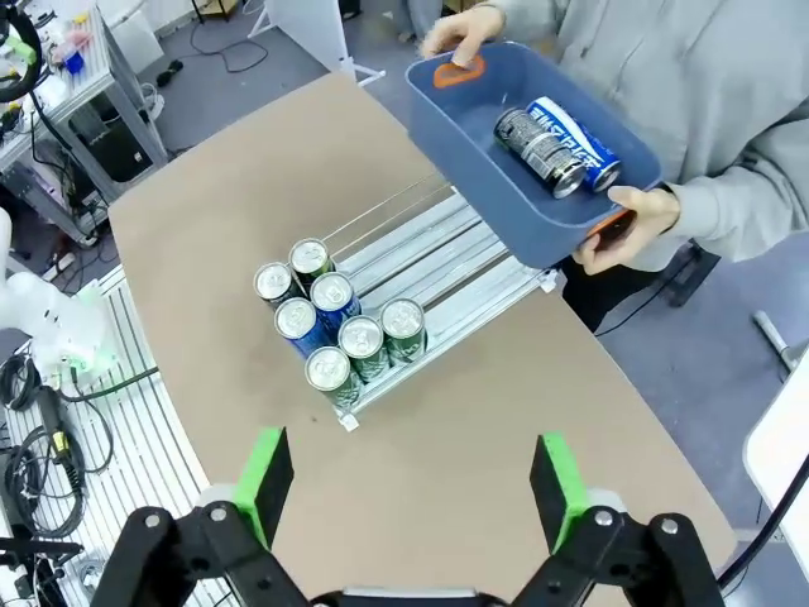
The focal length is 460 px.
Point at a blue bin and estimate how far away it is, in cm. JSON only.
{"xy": [459, 104], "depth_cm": 53.9}
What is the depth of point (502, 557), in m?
0.55
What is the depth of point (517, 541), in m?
0.55
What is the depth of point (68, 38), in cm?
126.7
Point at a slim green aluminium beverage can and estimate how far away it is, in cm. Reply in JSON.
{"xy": [402, 315], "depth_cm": 53.1}
